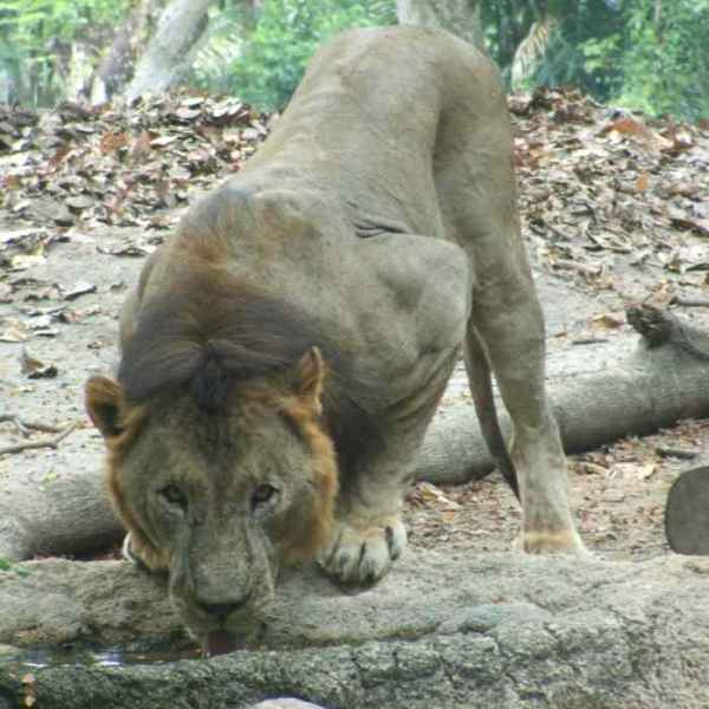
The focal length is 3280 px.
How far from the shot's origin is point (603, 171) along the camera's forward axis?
24.7 metres

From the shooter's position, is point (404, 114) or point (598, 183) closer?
point (404, 114)

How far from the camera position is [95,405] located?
8594mm

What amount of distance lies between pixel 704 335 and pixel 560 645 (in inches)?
358

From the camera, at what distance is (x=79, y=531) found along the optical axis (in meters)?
12.2

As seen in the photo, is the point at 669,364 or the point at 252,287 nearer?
the point at 252,287

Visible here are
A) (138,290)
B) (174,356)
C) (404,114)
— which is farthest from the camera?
(404,114)

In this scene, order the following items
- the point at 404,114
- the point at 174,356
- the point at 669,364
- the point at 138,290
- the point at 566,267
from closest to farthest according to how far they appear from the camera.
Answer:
1. the point at 174,356
2. the point at 138,290
3. the point at 404,114
4. the point at 669,364
5. the point at 566,267

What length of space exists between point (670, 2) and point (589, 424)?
42.4 meters

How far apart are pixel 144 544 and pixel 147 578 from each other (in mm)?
325

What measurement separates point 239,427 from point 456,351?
8.72 feet

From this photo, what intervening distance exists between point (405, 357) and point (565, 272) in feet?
35.1

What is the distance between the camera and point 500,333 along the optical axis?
12.7 meters

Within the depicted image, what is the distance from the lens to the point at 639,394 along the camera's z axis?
630 inches

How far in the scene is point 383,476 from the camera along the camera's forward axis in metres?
10.0

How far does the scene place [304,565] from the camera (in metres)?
9.39

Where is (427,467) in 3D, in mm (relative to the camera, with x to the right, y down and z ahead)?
(323, 501, 14570)

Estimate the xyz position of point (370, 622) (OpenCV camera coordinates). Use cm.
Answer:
(4, 69, 846)

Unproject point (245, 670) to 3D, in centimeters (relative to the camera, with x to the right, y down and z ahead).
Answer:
(-23, 67, 701)

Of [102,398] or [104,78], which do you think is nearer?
[102,398]

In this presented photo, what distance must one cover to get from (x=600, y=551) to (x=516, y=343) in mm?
924

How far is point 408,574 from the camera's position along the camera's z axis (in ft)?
29.9

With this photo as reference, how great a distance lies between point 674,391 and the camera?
16219 mm
